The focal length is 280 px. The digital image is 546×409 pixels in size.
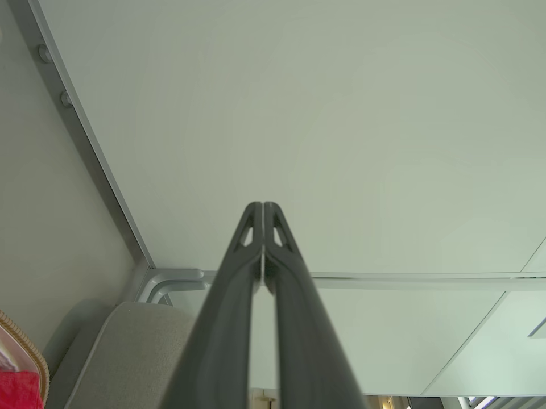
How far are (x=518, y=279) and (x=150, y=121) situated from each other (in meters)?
1.069

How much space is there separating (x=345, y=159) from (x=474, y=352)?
39.20 inches

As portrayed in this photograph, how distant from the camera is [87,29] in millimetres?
462

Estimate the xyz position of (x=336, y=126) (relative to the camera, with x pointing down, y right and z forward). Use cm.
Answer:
(-16.0, 13.0, 56.8)

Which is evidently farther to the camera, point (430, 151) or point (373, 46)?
point (430, 151)

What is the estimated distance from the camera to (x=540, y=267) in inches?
30.77

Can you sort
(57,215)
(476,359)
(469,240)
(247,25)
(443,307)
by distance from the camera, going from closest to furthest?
(247,25) → (57,215) → (469,240) → (443,307) → (476,359)

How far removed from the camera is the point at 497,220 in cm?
69.0

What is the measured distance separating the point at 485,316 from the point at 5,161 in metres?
1.351

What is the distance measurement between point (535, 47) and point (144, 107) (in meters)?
0.718

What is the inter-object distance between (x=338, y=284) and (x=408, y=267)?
205 mm

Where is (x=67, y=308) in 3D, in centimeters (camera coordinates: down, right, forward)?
(24.1, -47.2, 60.2)

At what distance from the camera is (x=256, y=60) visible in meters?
0.495

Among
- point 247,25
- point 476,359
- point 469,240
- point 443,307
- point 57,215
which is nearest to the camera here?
point 247,25

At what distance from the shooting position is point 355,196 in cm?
67.3

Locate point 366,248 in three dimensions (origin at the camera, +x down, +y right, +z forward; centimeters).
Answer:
(12.1, 25.9, 78.4)

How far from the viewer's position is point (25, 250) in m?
0.498

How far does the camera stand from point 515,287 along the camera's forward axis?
0.819 m

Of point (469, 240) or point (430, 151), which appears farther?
point (469, 240)

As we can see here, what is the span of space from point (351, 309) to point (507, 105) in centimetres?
71.8

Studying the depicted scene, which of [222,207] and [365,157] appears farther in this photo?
[222,207]

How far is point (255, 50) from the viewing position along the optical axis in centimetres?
48.6

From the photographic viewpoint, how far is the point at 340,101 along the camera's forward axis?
0.534 m
